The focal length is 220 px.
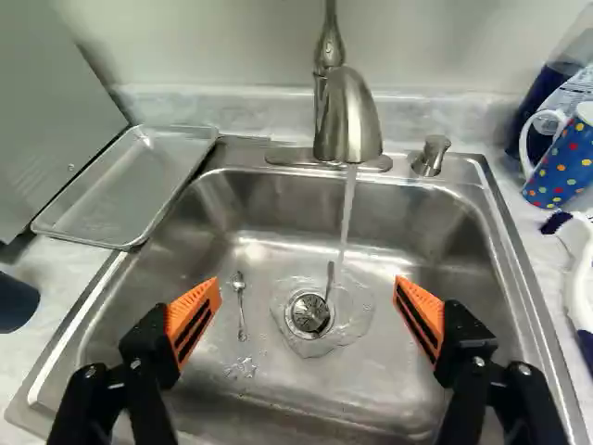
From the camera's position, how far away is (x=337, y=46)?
0.996 feet

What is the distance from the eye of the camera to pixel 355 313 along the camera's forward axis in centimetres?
50.0

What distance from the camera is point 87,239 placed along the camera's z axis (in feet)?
1.166

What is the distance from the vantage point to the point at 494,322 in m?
0.306

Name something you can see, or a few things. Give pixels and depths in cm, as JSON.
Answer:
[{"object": "metal tray", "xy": [126, 190], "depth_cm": 44.6}, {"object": "faucet", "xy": [350, 120], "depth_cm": 19.7}, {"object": "sink", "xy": [269, 259], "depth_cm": 58.0}, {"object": "spoon", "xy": [240, 307], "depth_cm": 51.8}]

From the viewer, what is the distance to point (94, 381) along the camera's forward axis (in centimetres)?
9.6

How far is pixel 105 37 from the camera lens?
431 millimetres

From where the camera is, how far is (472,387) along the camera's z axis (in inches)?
3.67

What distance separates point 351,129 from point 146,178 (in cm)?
46.4

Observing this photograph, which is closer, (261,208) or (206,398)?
(206,398)

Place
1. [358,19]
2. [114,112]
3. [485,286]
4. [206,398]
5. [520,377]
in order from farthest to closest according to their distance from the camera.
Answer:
[114,112]
[206,398]
[358,19]
[485,286]
[520,377]

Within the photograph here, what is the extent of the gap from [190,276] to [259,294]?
0.160 m

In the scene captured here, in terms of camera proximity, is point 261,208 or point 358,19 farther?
point 261,208

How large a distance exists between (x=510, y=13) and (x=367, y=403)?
68.3 centimetres

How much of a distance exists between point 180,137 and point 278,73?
0.922ft

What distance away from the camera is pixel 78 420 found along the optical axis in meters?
0.080

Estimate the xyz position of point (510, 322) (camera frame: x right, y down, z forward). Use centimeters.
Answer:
(26.4, 11.5, 28.2)

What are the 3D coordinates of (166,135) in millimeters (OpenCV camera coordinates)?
(-344, -240, 543)
